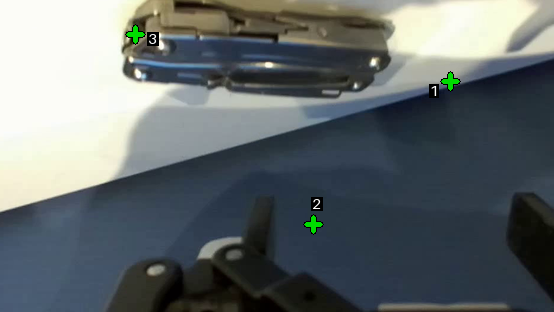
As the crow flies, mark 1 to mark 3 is 155 mm.
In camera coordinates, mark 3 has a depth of 152 mm.
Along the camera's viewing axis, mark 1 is 222 mm out.
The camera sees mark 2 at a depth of 237 mm.
